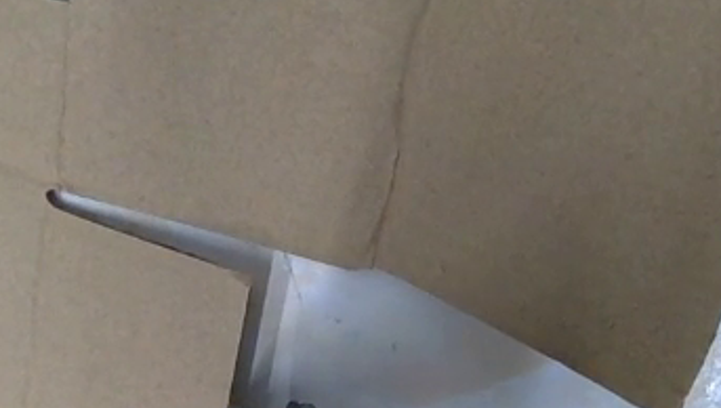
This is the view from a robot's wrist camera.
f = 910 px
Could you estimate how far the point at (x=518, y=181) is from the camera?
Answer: About 129 mm
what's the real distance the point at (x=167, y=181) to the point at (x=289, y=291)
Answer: About 25 mm
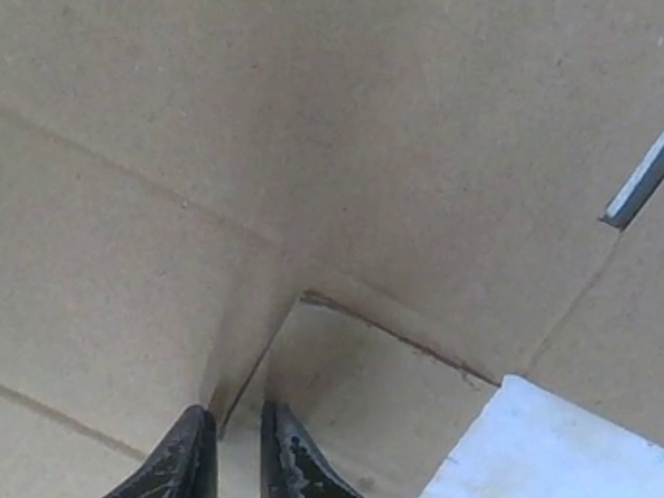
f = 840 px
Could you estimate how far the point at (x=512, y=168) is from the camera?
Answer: About 130 mm
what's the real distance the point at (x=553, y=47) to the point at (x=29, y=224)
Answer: About 86 mm
